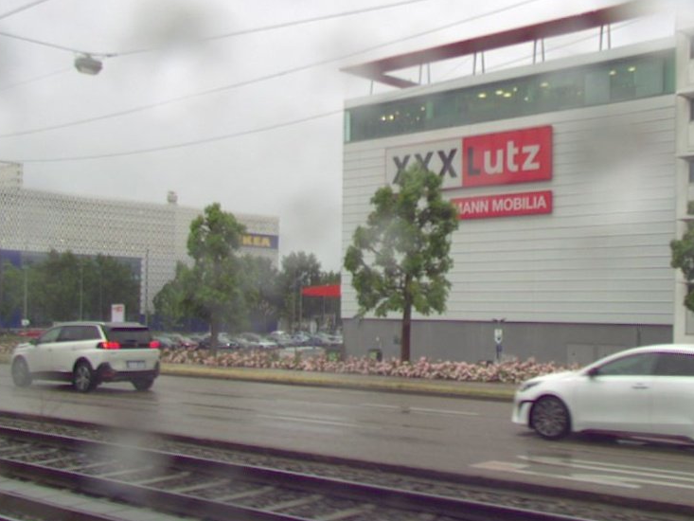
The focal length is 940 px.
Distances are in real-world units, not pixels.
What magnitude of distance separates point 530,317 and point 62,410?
64675 millimetres

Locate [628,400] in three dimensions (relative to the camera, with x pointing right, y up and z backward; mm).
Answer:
(3860, -1867, -12909)

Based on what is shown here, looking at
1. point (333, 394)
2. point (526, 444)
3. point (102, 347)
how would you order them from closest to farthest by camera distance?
point (526, 444)
point (102, 347)
point (333, 394)

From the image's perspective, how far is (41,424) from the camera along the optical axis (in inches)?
578

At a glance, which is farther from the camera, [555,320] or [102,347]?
[555,320]

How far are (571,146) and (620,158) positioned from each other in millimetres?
4540

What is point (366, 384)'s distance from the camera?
25251 millimetres

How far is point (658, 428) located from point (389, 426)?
4.63 metres

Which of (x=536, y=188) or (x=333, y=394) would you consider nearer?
(x=333, y=394)

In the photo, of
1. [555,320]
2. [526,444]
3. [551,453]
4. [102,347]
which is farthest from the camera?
[555,320]

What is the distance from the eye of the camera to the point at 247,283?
41259 mm

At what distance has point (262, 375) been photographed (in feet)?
96.8

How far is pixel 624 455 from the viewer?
41.2 feet

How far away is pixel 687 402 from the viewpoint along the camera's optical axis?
1237 centimetres

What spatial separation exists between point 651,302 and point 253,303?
134ft

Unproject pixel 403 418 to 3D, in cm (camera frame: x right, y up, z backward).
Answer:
(105, -281, -1719)

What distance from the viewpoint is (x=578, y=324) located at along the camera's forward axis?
7612cm

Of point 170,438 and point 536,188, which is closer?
point 170,438

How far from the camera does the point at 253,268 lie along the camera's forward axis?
41631mm

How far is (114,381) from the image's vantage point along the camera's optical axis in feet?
69.5

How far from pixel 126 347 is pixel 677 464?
1323 cm

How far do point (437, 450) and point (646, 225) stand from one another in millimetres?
63918

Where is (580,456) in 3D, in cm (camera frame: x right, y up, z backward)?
(317, -257, -1267)
